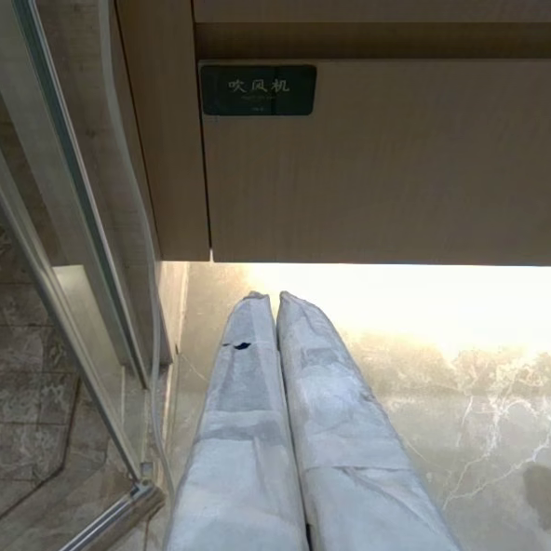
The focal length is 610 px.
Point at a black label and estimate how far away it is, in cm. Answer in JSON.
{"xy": [258, 88], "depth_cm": 50.3}
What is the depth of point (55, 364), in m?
0.825
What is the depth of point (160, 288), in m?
0.689
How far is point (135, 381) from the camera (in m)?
0.742
